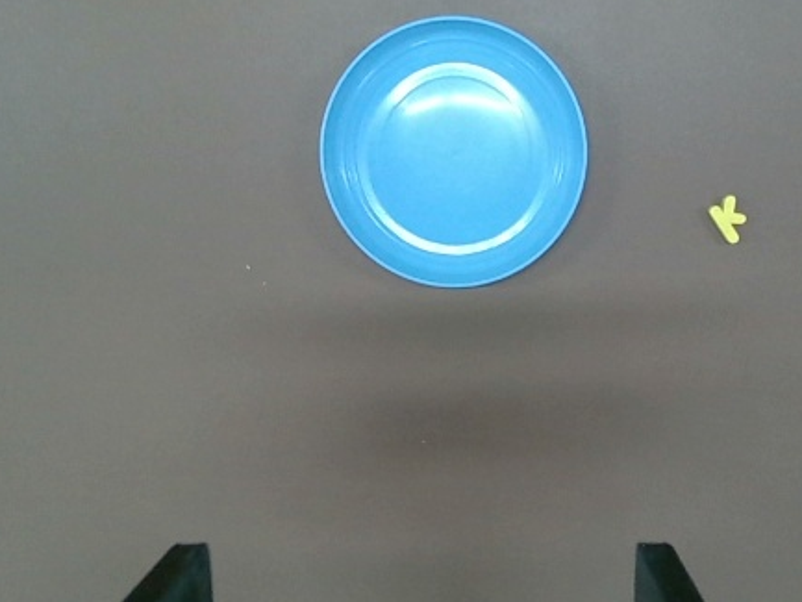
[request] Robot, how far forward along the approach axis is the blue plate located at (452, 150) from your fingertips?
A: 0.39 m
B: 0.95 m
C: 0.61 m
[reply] A
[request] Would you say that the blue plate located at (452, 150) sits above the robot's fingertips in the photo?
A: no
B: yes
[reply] B
